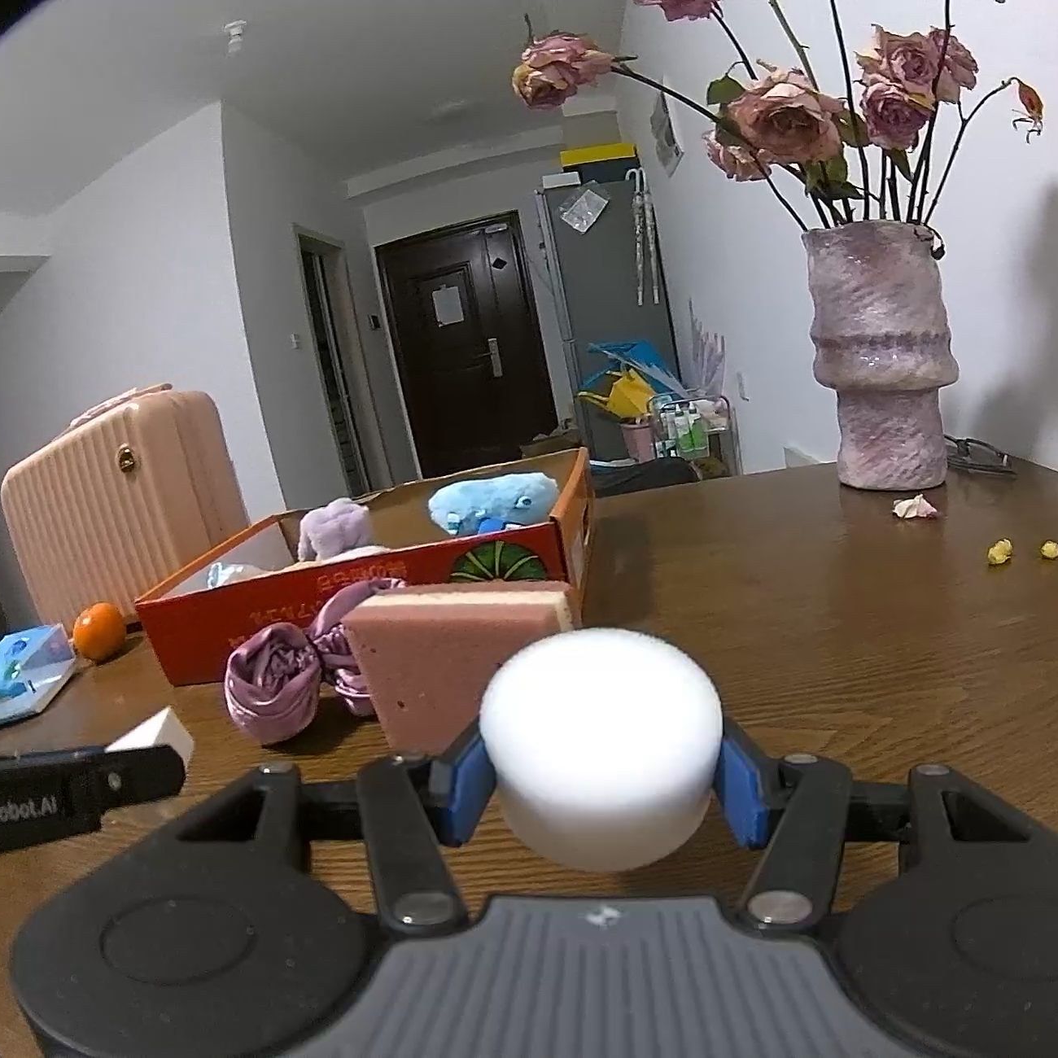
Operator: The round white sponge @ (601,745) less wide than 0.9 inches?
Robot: nope
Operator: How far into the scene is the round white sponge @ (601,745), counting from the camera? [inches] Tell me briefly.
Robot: That's 5 inches.
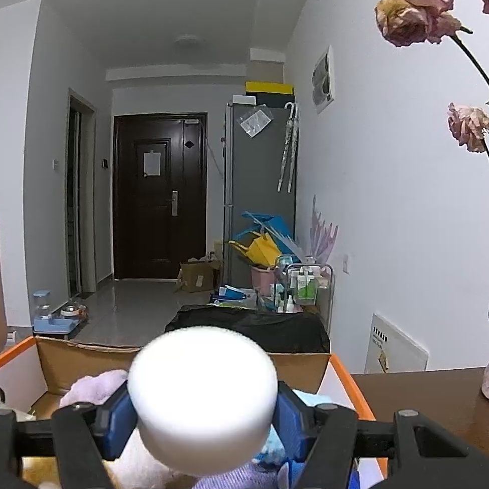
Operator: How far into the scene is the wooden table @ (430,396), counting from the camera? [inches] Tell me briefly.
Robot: That's 16 inches.
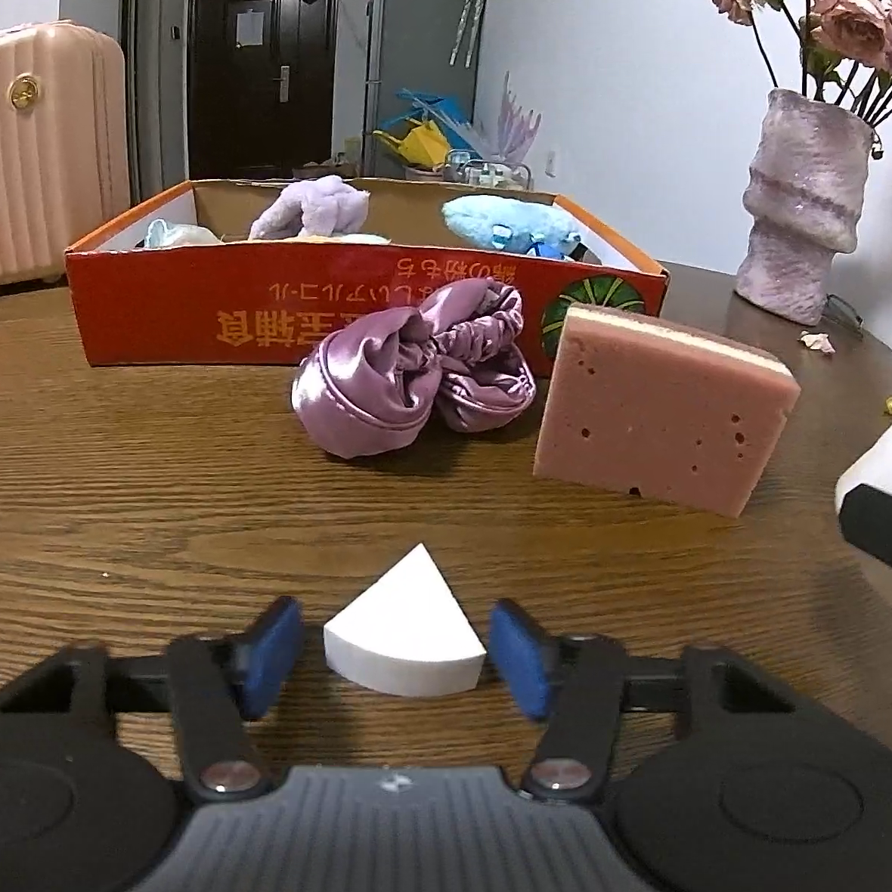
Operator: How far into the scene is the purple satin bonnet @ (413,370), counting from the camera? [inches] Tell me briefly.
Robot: That's 9 inches.
